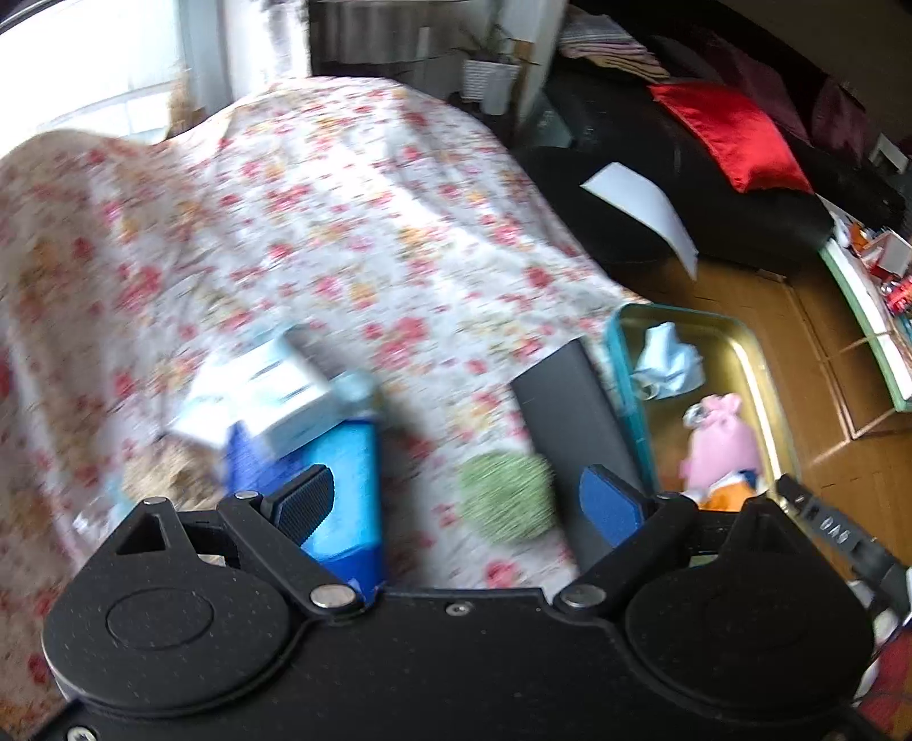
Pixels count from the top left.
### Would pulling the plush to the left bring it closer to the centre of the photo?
yes

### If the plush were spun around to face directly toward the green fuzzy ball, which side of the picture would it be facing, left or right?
left

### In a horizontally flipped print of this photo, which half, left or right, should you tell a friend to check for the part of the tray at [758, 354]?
left

